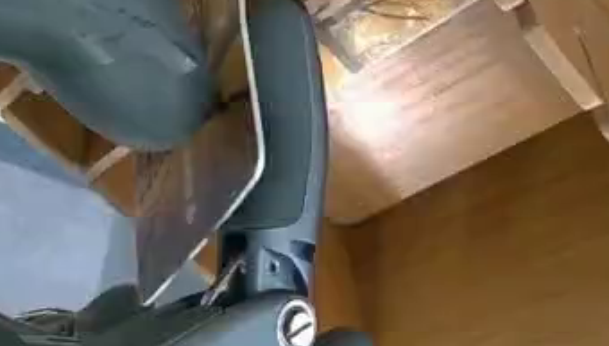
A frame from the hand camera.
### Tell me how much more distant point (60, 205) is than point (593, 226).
Depth-wise, point (60, 205) exceeds point (593, 226) by 1.609 metres.

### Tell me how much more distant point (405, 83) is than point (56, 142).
Depth-wise, point (405, 83) exceeds point (56, 142) by 0.053 metres.

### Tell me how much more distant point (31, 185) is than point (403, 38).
Depth-wise, point (31, 185) exceeds point (403, 38) by 1.524 metres.

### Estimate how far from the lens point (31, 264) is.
Point (31, 264) is at a depth of 2.053 metres.

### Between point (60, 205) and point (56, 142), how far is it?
Measured point to point, point (56, 142) and point (60, 205) are 1.738 metres apart.

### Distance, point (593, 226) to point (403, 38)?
Point (593, 226) and point (403, 38) sit about 0.067 metres from each other.

